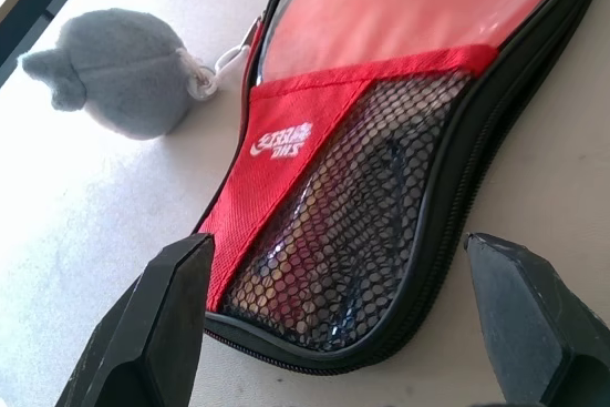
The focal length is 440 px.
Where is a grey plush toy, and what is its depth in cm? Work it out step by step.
Position in the image: (134, 73)
Edge pixels: (80, 109), (170, 26)
Span in the image = √((170 − 80)² + (109 − 26)²) = 122 px
Real span ≈ 7.9 cm
Distance from the camera = focal length × real span / span in the image = 440 × 7.9 / 122 = 28.5 cm
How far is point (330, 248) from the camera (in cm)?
16.8
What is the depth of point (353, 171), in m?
0.18
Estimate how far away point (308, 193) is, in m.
0.18
